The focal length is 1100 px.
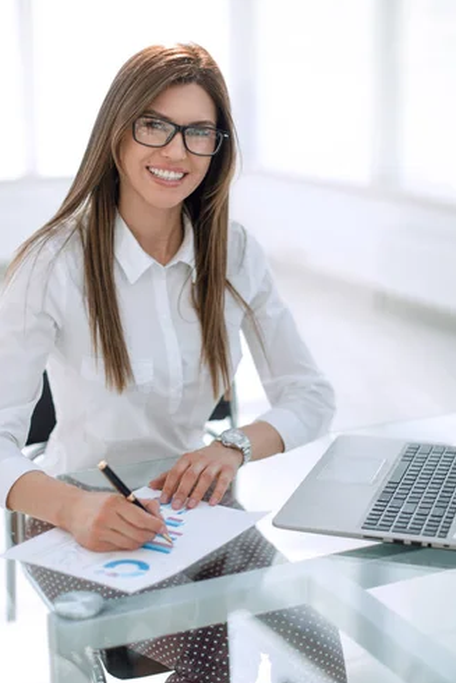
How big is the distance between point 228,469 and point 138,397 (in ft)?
1.08

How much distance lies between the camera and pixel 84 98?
16.6ft

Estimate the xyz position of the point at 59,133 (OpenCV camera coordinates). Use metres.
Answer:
(-0.79, -0.98, 5.18)

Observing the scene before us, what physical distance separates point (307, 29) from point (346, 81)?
0.34 m

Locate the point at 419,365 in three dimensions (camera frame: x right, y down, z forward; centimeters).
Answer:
(83, 11, 479)

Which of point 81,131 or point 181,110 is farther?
point 81,131

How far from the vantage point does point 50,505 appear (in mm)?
1459

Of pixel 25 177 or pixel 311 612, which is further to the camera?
pixel 25 177

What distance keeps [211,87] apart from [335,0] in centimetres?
369

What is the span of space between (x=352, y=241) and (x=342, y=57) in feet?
2.86

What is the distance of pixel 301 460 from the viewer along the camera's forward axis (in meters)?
1.74

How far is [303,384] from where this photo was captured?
1.98 meters

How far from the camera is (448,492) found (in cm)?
152

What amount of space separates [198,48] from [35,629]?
1037 mm

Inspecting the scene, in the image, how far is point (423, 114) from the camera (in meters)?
5.04

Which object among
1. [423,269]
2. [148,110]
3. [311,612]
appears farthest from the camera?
[423,269]

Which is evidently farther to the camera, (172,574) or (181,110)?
(181,110)

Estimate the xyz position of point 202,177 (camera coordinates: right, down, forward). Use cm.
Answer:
(-4, -28, 187)

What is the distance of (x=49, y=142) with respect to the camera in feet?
17.3

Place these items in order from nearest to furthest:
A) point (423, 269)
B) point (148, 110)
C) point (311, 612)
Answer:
point (311, 612)
point (148, 110)
point (423, 269)

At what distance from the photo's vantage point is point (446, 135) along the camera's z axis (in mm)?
4988

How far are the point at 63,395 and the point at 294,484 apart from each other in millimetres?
503

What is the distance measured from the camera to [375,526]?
141 cm
